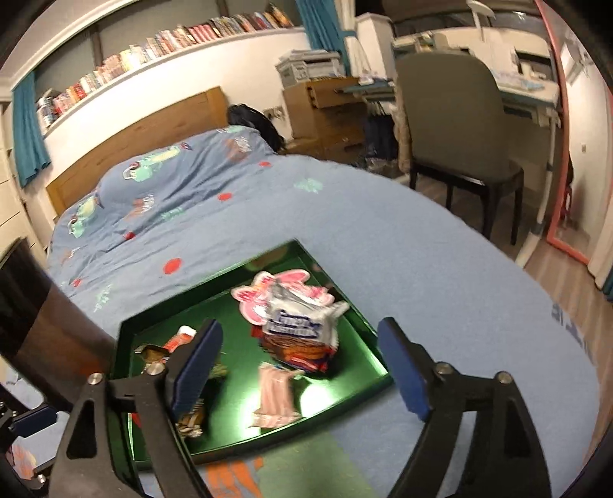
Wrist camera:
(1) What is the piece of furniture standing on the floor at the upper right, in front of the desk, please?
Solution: A grey chair with dark legs.
(2) Which sits in front relative to the camera, the point at pixel (299, 337) or the grey chair at pixel (456, 126)?
Solution: the point at pixel (299, 337)
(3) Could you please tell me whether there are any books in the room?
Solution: Yes, there are.
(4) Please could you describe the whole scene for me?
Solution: This is a bedroom seen from behind a dark gripper, with a container of wrappers and small items resting on a patterned blue bed cover. Behind it are a wooden headboard, a long shelf high on the wall and blue curtains. Further back there is a desk area with a seat and some wooden drawers.
